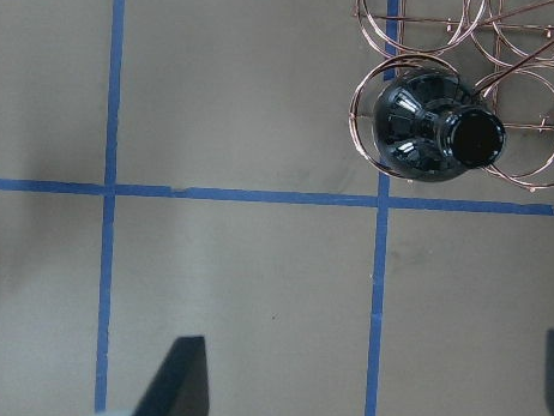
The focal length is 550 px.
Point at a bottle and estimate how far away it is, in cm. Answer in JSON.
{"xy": [437, 133], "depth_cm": 25.6}
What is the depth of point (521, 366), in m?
0.50
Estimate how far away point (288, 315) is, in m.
0.50
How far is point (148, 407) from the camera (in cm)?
11.1
